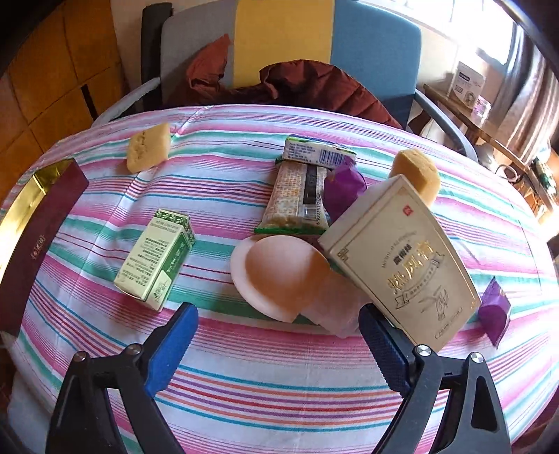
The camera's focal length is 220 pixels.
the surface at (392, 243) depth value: 8.9cm
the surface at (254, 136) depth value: 26.7cm
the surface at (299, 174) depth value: 19.3cm
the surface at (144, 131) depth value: 22.7cm
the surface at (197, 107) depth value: 34.3cm
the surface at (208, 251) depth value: 17.0cm
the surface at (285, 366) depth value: 12.6cm
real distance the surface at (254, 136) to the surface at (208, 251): 18.4cm
